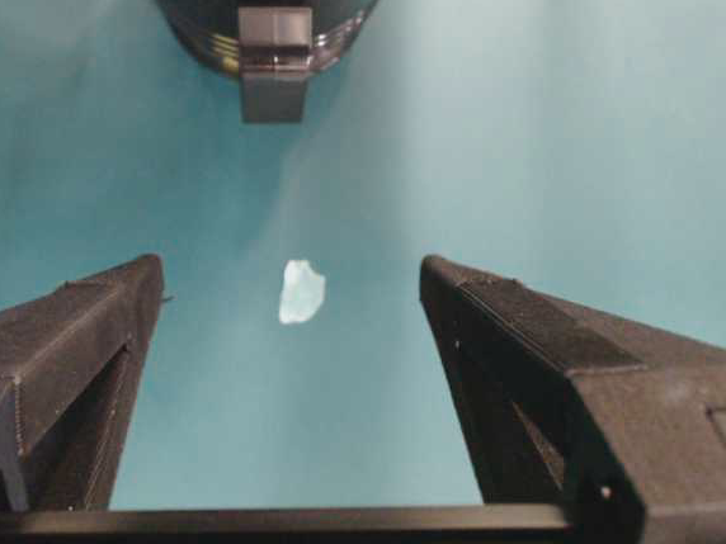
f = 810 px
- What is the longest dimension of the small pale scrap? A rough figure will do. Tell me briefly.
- 2 centimeters, roughly.
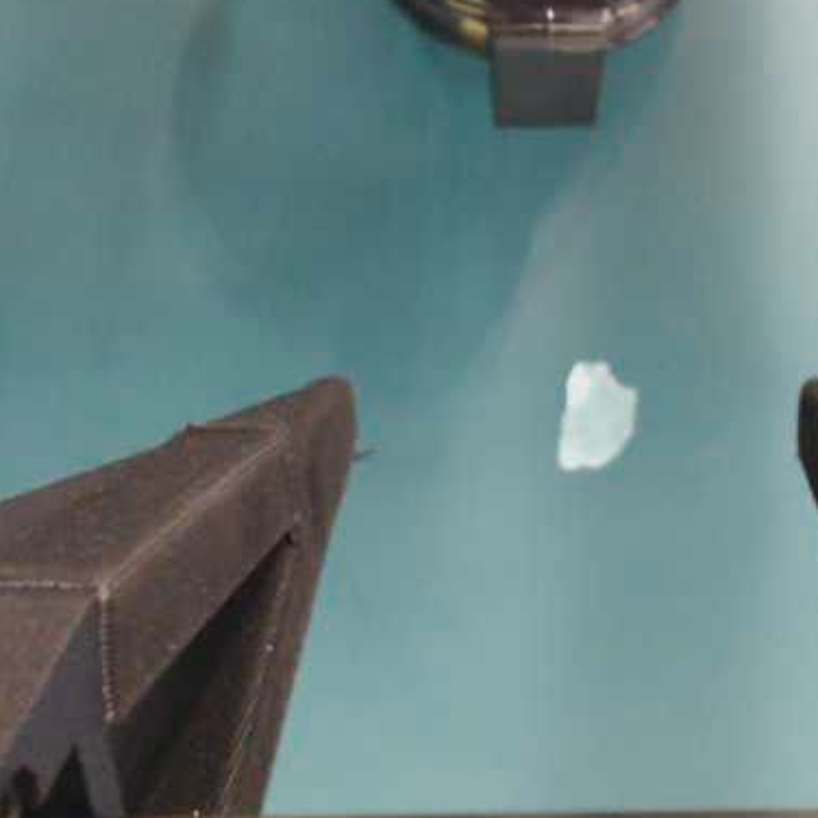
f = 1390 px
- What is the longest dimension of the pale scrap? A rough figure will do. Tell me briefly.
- 2 centimeters, roughly.
